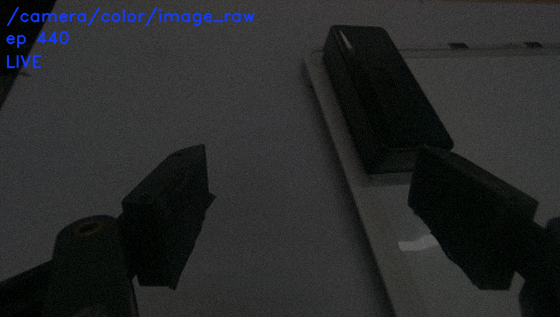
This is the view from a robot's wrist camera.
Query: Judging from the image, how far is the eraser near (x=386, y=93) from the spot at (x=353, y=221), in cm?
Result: I get 9 centimeters.
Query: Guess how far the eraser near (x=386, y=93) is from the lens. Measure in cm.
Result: Looks like 19 centimeters.
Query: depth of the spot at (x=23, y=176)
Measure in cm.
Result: Depth: 17 centimeters.
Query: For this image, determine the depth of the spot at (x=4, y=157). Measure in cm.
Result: Estimated at 17 centimeters.
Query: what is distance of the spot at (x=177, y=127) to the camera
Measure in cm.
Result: Depth: 20 centimeters.
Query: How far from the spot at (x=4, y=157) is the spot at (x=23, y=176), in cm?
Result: About 2 centimeters, straight-line.
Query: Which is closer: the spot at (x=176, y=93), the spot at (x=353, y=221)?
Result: The spot at (x=353, y=221) is closest.
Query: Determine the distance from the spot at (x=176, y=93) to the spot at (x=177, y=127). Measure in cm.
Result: Estimated: 4 centimeters.
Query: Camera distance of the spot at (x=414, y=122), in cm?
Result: Roughly 18 centimeters.
